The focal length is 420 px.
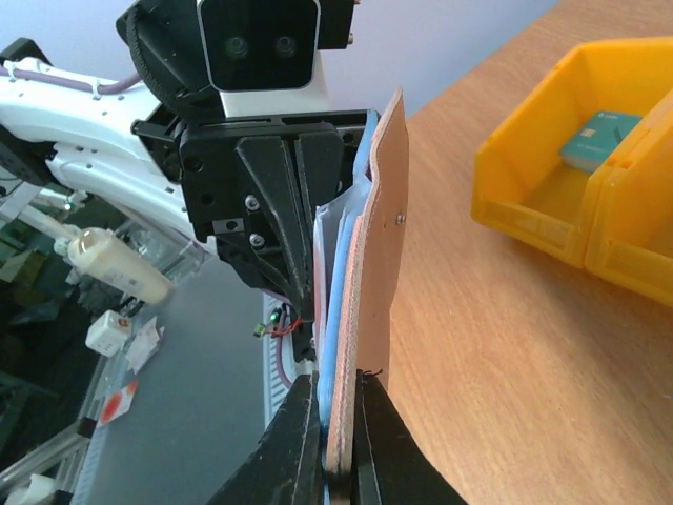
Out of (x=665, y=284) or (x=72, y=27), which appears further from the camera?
(x=72, y=27)

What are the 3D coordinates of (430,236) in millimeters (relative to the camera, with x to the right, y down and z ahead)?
(108, -15, 459)

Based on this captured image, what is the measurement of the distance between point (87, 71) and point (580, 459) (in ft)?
2.515

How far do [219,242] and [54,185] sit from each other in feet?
3.942

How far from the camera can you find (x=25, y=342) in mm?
4203

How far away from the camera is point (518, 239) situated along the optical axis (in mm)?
353

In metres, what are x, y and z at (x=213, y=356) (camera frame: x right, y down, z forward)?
(-0.169, 0.151, 0.584)

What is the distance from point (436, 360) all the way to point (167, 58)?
0.999 feet

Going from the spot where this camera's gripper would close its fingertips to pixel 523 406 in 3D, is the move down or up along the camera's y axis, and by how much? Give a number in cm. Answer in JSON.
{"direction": "down", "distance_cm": 7.9}

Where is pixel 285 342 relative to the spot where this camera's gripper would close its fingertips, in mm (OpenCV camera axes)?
(-58, 78, 401)

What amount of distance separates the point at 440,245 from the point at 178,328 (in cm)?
48.3

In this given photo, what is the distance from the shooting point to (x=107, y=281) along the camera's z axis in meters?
0.744

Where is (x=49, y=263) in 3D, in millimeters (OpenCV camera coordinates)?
(-3360, 167, 4850)

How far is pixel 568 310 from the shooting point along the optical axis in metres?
0.316

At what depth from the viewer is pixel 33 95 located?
1.124 ft

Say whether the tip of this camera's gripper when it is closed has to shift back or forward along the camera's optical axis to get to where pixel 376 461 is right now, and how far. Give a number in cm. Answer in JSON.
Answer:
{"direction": "back", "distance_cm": 3.8}

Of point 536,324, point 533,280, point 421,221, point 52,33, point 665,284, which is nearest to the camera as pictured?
point 665,284

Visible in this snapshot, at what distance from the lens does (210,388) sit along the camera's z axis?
1.779ft

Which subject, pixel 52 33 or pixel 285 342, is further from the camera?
pixel 52 33

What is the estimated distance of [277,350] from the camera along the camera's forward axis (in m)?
0.493

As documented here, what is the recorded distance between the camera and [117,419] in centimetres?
65.2

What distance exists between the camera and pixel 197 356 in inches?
24.11

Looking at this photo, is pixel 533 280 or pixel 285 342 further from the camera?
pixel 285 342

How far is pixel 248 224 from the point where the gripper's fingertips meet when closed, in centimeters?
11.4

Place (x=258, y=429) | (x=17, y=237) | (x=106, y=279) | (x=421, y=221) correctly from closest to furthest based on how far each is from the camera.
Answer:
(x=258, y=429)
(x=421, y=221)
(x=106, y=279)
(x=17, y=237)

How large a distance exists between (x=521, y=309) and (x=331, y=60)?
1.619ft

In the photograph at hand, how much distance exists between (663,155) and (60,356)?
4.379m
